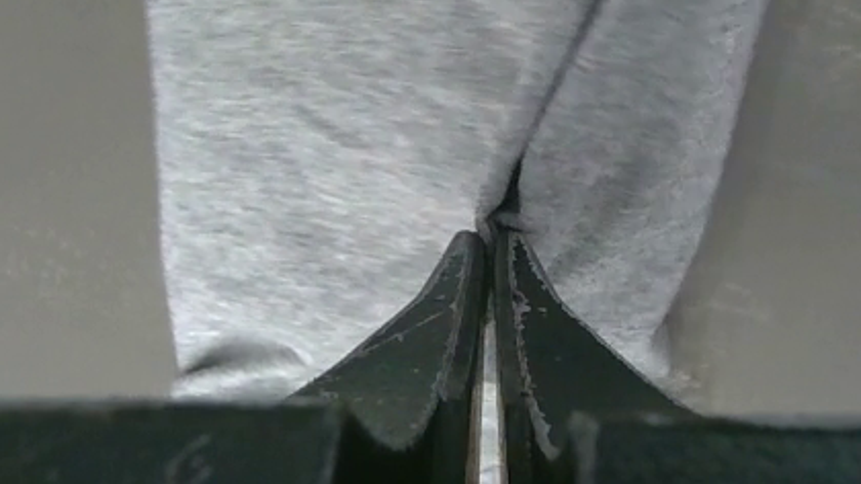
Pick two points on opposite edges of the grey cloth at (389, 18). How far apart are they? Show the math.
True size ≈ 12.8 cm
Edge pixels: (150, 18), (759, 18)
Apparent size = 759 − 150 = 609 px
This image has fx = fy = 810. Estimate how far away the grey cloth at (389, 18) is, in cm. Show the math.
Distance = focal length × true size ÷ apparent size = 810 × 12.8 ÷ 609 = 17.0 cm
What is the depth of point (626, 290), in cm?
17.5
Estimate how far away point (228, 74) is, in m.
0.177
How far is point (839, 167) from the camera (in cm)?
15.8
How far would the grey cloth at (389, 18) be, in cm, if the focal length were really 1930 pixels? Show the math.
Distance = focal length × true size ÷ apparent size = 1930 × 12.8 ÷ 609 = 40.6 cm
